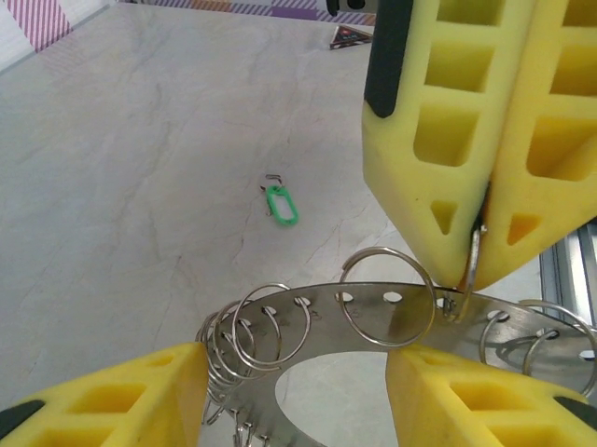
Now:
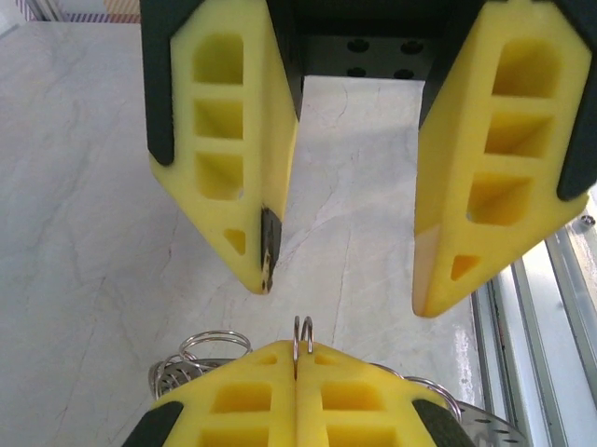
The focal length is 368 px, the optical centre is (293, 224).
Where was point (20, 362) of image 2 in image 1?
[104, 325]
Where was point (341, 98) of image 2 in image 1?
hidden
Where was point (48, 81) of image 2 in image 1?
[134, 61]
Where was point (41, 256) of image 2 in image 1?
[123, 229]
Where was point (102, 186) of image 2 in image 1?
[180, 169]
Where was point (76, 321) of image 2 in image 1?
[154, 295]
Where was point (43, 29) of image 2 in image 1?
[130, 11]
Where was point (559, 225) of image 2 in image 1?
moved
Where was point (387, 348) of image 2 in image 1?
hidden
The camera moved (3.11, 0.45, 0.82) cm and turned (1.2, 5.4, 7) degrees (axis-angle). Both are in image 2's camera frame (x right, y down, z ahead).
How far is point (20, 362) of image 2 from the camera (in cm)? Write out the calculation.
Same point in image 1: (104, 325)
Lens distortion: small
With the camera's turn undone = (104, 325) rotated by (-1.2, -5.4, -7) degrees = (72, 365)
Shift in x = 72 - 20 = 52 px
Pixels from centre = 72 - 293 = -221 px
Depth = (focal length * move right - pixels from centre * move ahead) / shift = (368 * 3.11 - (-221) * 0.82) / 52 = (1144.48 - (-181.22)) / 52 = 1325.7 / 52 = 25.5 cm
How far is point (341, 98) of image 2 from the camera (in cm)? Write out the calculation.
Same point in image 1: hidden, so can't triangulate
Depth by eye ≈ 43.4 cm
